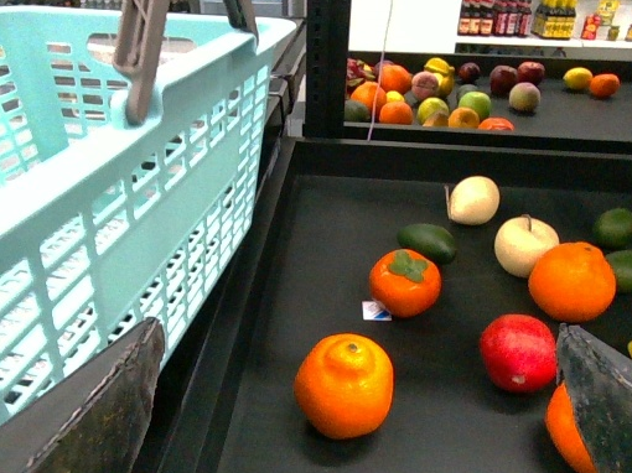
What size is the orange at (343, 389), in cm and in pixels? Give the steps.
Actual size ≈ 9.5 cm
Edges: (343, 333), (343, 438)
Size in pixels = 438 - 333 = 105 px
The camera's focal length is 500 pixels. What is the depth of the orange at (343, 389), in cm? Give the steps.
Depth = focal length * actual size / size in pixels = 500 * 9.5 / 105 = 45.2 cm
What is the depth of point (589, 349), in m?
0.088
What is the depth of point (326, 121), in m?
1.135
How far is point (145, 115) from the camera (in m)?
0.230
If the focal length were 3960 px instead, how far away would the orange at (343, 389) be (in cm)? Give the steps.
Depth = focal length * actual size / size in pixels = 3960 * 9.5 / 105 = 358.3 cm
